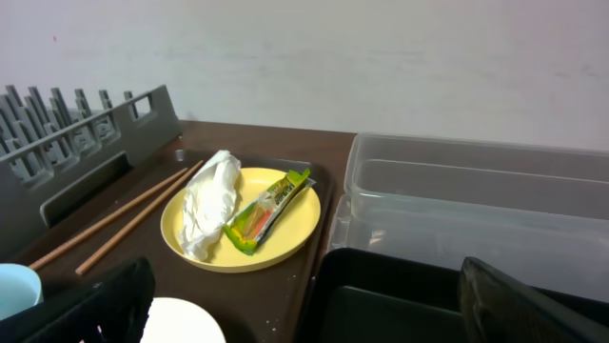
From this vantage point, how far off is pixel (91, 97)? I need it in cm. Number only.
71.4
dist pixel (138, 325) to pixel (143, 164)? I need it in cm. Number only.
47.1
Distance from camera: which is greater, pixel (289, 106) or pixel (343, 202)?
pixel (289, 106)
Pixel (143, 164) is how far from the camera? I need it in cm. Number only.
50.3
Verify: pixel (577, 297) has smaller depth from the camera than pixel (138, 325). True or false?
False
